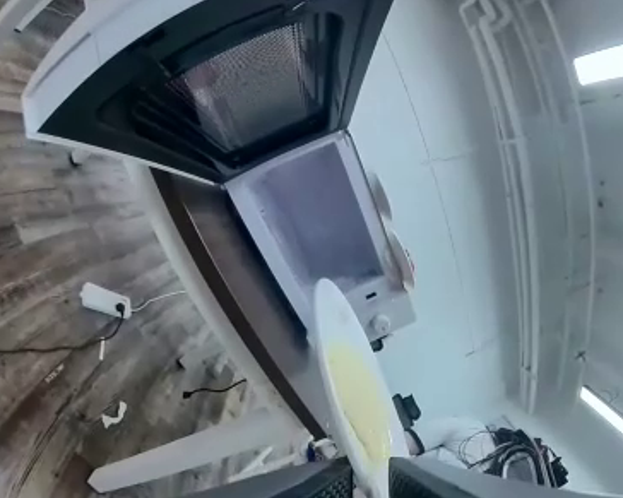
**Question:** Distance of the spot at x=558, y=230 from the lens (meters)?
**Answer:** 2.10 m.

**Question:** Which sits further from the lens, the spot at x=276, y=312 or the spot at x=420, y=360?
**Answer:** The spot at x=420, y=360.

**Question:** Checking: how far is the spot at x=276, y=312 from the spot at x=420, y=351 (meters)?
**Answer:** 2.87 m.

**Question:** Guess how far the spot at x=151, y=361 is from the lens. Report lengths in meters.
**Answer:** 0.99 m.

